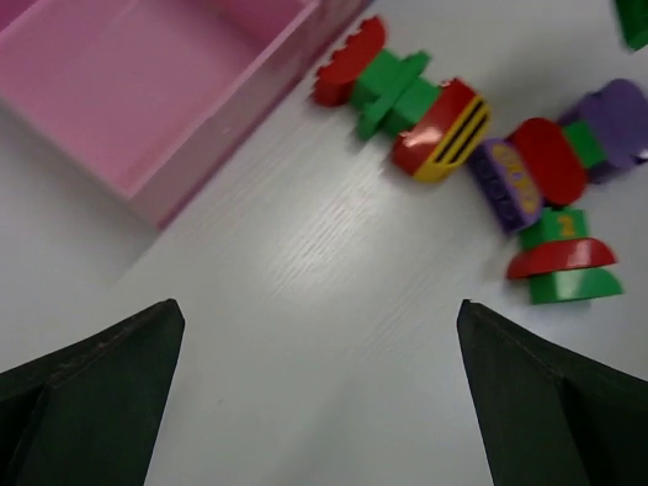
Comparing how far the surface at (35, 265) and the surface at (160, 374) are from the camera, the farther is the surface at (35, 265).
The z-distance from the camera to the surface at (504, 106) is 35.5 cm.
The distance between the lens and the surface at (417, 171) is 32.0 cm.
